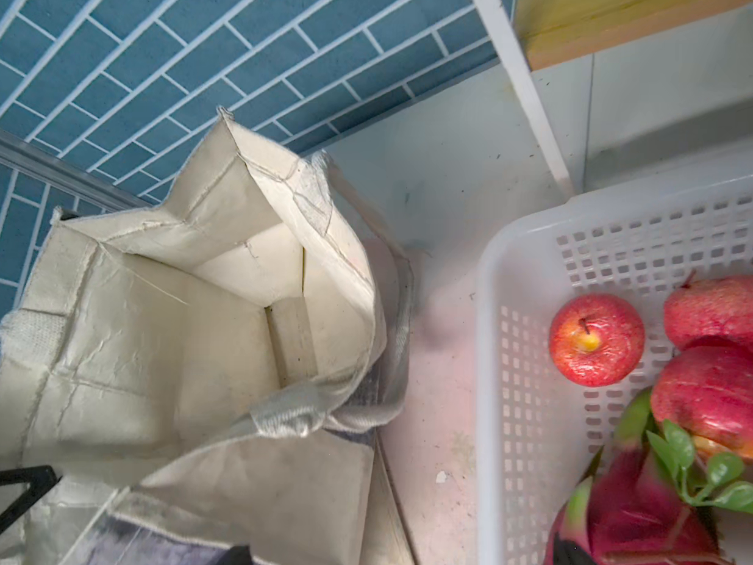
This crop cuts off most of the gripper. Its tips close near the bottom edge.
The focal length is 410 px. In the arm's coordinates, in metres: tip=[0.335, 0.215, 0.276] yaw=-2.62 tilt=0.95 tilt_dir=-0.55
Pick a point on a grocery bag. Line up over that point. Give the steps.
Grocery bag: at (197, 335)
Where the gripper would land: (566, 511)
Offset right in the image: about -0.317 m
Offset up in the image: about 0.142 m
Image right, in the arm's axes = (cos(yaw), sin(yaw)) = (cos(-2.62), sin(-2.62)) = (-0.867, -0.498)
Image up, in the arm's axes = (-sin(yaw), cos(yaw)) = (0.498, -0.867)
Move = offset right * image right + offset up * image up = -0.317 * (-0.867, -0.498) + 0.142 * (0.498, -0.867) = (0.346, 0.035) m
New position = tip + move = (0.335, 0.215) + (0.346, 0.035) = (0.681, 0.250) m
Distance to move = sqrt(0.346^2 + 0.035^2) = 0.348 m
Lined up before moving (within 0.02 m)? 0.348 >= 0.02, so no
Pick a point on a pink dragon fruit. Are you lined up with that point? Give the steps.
Pink dragon fruit: at (619, 514)
Where the gripper would land: (566, 511)
Offset right in the image: about 0.026 m
Offset up in the image: about 0.000 m
Image right, in the arm's axes = (cos(yaw), sin(yaw)) = (cos(-2.62), sin(-2.62)) = (-0.867, -0.498)
Image up, in the arm's axes = (-sin(yaw), cos(yaw)) = (0.498, -0.867)
Move = offset right * image right + offset up * image up = 0.026 * (-0.867, -0.498) + 0.000 * (0.498, -0.867) = (-0.023, -0.013) m
New position = tip + move = (0.335, 0.215) + (-0.023, -0.013) = (0.312, 0.202) m
Distance to move = sqrt((-0.023)^2 + (-0.013)^2) = 0.026 m
Lined up (within 0.02 m)? 0.026 >= 0.02, so no
